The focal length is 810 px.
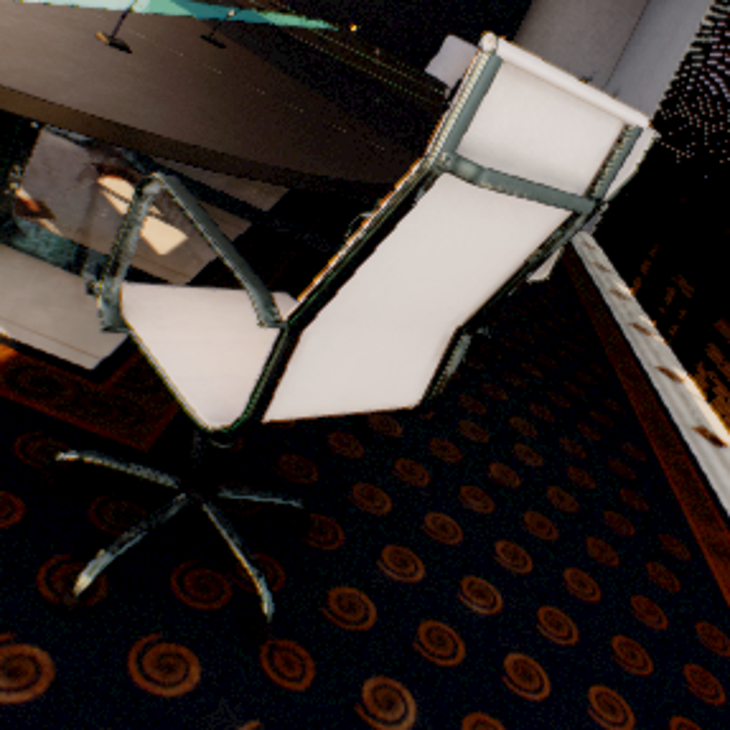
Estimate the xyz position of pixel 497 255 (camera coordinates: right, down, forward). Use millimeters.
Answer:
(239, -201, 1417)

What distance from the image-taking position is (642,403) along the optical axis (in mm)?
3845

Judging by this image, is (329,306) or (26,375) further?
(26,375)

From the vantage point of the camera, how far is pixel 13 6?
2061 millimetres

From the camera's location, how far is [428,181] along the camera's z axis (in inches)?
43.0

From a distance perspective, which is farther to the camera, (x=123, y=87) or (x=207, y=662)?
(x=123, y=87)

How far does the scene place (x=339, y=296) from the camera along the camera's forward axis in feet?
4.23

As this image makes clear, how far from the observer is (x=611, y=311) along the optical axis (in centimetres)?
528

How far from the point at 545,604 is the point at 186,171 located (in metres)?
2.85

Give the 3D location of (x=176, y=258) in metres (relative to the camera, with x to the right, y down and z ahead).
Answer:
(-0.67, -0.42, 3.12)

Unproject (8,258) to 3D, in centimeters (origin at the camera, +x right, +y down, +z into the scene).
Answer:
(-104, -35, 261)

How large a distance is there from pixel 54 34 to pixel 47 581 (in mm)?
1223

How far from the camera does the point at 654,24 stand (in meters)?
8.73

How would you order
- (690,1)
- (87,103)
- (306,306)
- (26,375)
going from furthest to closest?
1. (690,1)
2. (26,375)
3. (87,103)
4. (306,306)

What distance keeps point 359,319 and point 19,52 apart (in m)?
0.94

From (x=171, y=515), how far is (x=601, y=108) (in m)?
1.12

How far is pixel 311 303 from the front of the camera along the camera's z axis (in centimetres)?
123

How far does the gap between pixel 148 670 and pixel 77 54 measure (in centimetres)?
129

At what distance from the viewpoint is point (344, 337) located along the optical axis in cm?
139

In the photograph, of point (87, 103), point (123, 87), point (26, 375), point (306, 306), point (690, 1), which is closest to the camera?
point (306, 306)

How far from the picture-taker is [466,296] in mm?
1497

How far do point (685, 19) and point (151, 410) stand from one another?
7530 millimetres

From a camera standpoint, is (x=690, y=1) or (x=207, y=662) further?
(x=690, y=1)
